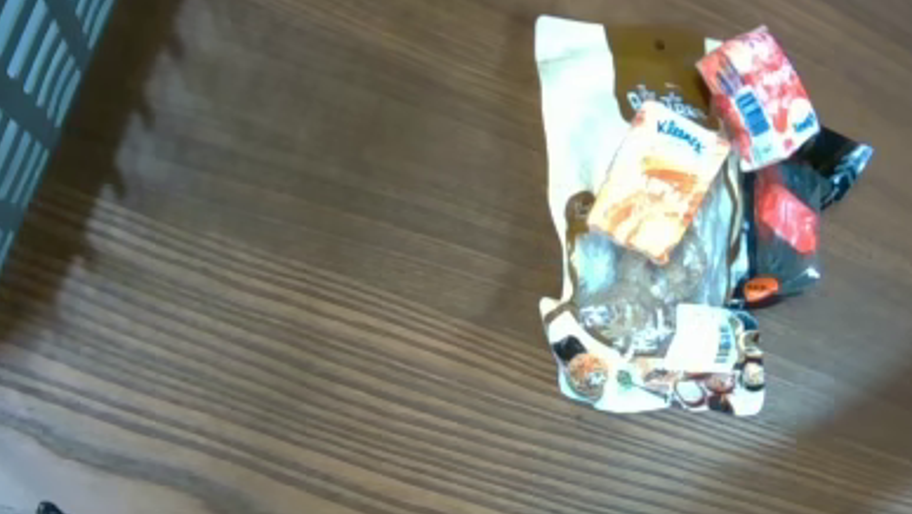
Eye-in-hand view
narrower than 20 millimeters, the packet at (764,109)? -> no
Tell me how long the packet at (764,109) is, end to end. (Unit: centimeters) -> 7.4 centimeters
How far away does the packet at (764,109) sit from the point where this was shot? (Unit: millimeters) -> 431 millimeters
